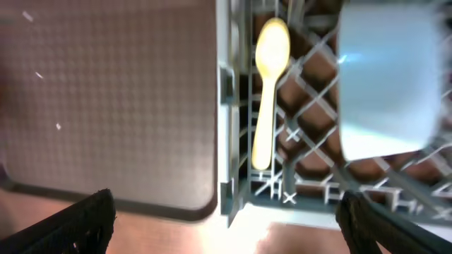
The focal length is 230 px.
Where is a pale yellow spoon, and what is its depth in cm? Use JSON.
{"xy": [268, 92], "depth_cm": 23.7}
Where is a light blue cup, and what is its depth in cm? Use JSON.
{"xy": [388, 77], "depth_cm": 12.8}
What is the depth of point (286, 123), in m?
0.229
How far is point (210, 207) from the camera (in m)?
0.304
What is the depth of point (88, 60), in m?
0.319
